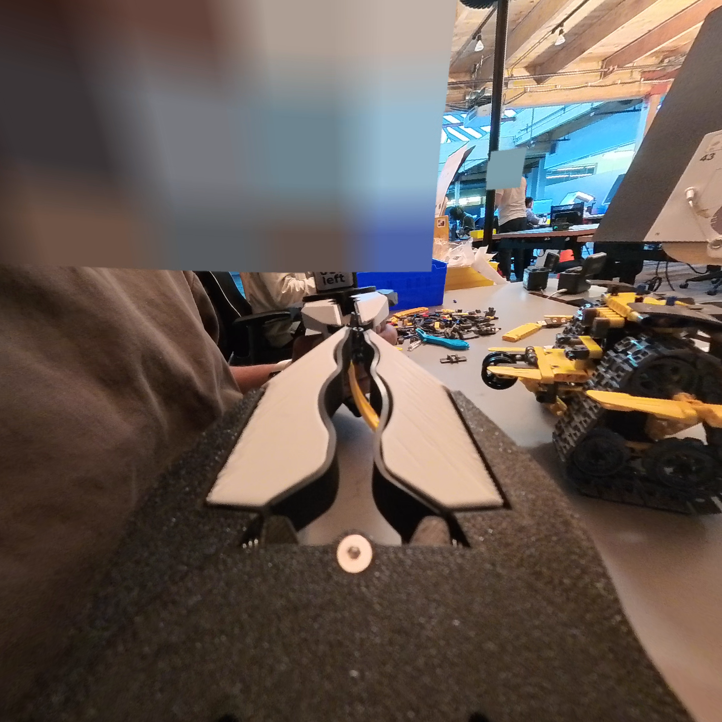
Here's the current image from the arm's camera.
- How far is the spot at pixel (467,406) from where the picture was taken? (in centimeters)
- It's 9cm away.
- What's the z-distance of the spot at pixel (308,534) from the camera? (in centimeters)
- The depth is 21cm.
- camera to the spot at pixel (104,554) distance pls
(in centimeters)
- It's about 15cm away.
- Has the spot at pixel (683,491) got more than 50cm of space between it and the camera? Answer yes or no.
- no
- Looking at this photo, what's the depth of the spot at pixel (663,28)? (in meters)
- Looks like 4.59m.
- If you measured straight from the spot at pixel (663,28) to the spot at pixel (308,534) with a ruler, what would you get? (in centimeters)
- Best guess: 820cm.
